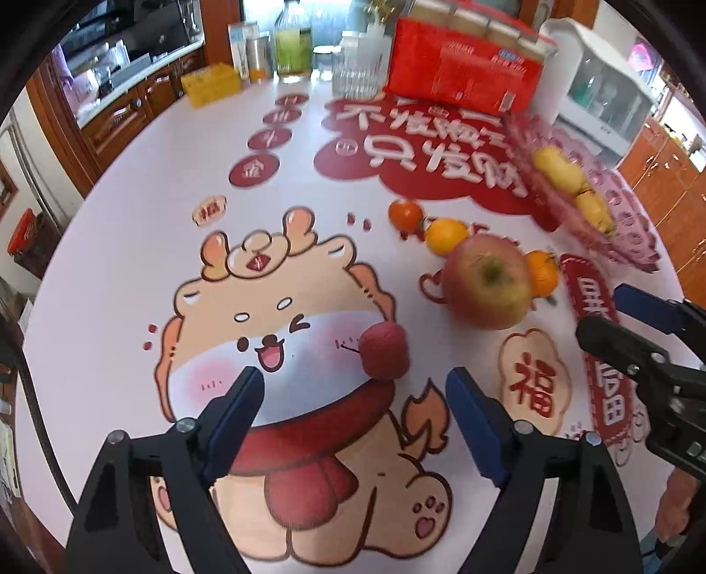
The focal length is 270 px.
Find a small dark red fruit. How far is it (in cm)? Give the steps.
Position in the image: (382, 356)
Edges: (379, 323), (387, 379)
Size in the image = √((387 − 379)² + (379 − 323)²) = 57 px
Real size ≈ 3.2 cm
Depth = focal length × real size ÷ size in the image = 270 × 3.2 ÷ 57 = 15.2 cm
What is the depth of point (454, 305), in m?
0.157
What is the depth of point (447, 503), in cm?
12.7
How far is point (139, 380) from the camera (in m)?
0.149
